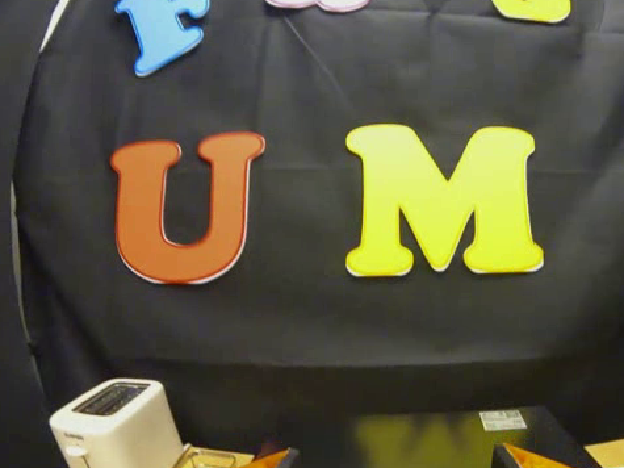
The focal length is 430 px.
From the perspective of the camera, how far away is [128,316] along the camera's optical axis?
734 mm

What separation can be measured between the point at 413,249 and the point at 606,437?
1.896 ft

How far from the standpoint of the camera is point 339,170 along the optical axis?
712 millimetres

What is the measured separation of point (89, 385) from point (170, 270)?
1.215ft

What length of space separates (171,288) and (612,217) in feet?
2.61

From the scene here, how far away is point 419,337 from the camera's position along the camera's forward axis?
2.105ft

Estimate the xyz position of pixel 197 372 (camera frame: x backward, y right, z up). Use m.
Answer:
(-0.698, -0.214, -0.271)

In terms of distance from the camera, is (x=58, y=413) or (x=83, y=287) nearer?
(x=58, y=413)

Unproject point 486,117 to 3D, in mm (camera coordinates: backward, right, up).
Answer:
(-695, 307, 250)

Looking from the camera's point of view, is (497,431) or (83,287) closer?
(497,431)

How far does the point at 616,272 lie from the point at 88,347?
1.04m

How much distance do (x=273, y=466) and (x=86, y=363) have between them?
0.83 metres

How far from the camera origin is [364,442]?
366mm

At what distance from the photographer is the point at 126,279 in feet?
2.42

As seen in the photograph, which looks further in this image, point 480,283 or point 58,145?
point 58,145

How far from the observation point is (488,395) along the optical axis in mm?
606

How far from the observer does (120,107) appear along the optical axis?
79.4cm

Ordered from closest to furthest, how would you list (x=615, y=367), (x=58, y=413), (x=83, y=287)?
(x=58, y=413), (x=615, y=367), (x=83, y=287)

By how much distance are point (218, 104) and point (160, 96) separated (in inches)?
5.48

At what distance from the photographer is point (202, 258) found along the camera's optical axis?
71.9 centimetres

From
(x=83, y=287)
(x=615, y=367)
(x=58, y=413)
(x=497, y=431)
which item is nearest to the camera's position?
(x=497, y=431)

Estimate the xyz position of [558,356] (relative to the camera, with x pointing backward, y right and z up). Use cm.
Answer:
(-59.5, 41.4, -23.6)

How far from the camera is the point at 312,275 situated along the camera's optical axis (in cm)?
68.5
